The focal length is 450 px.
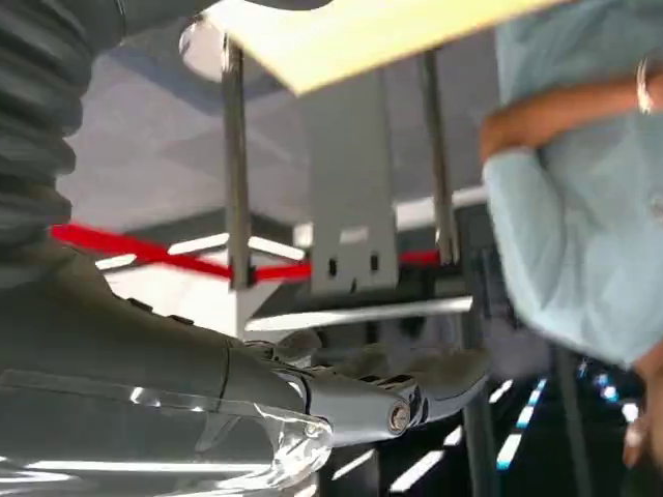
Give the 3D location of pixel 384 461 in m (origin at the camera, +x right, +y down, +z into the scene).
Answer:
(0.427, 1.690, 3.504)

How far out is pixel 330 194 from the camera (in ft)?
3.644

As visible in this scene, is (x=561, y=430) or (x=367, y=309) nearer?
(x=367, y=309)

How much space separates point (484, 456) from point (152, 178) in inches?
113.00

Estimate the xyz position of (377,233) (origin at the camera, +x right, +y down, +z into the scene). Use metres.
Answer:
(0.110, -0.035, 1.048)

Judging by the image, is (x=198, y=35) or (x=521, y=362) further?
(x=521, y=362)

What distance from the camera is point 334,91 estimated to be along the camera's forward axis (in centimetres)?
119.8

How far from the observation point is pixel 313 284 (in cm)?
104.7

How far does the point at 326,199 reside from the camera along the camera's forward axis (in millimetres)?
1109

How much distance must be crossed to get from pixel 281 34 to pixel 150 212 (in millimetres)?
3056

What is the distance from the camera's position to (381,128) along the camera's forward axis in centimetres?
113.5

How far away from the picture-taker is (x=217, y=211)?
3.395 meters

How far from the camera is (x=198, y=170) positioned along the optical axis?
2.710m

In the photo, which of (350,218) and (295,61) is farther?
(350,218)

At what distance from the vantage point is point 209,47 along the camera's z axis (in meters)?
1.676

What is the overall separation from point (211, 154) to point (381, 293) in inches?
71.73

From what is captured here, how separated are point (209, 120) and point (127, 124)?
38.0 cm
